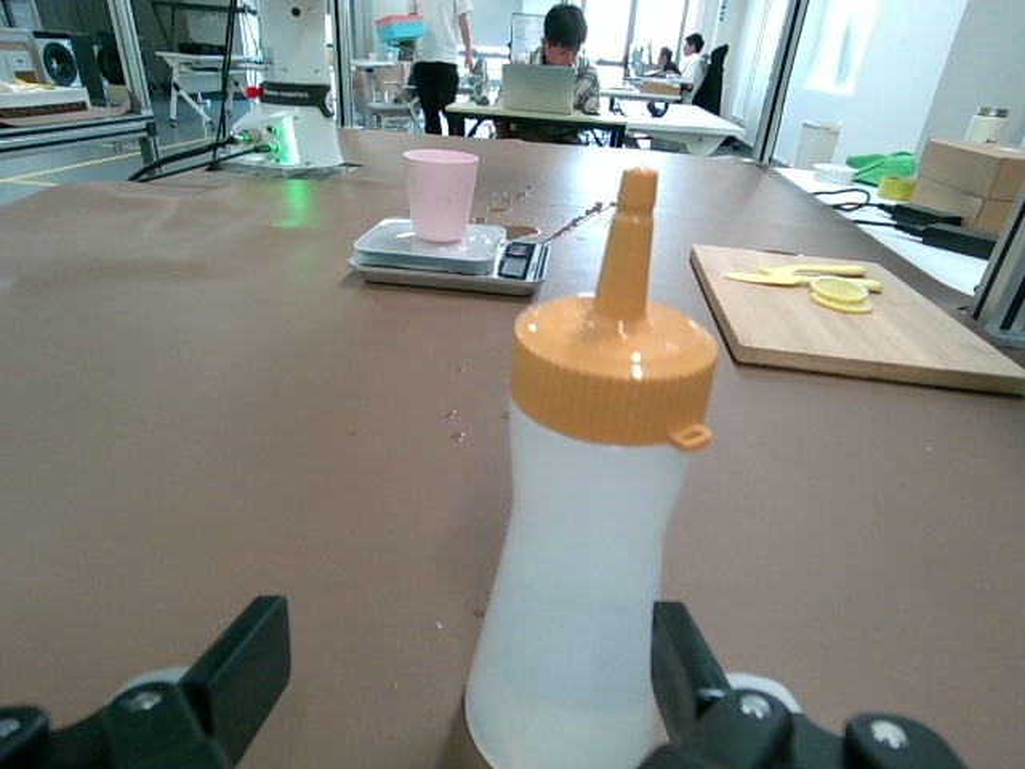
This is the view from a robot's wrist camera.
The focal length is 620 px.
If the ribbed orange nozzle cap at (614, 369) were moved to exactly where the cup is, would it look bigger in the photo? no
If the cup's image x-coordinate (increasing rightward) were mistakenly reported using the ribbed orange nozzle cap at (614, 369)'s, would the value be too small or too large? too large
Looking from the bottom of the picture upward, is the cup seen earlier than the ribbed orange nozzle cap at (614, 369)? no
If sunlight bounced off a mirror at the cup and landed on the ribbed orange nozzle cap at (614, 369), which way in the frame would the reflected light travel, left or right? right
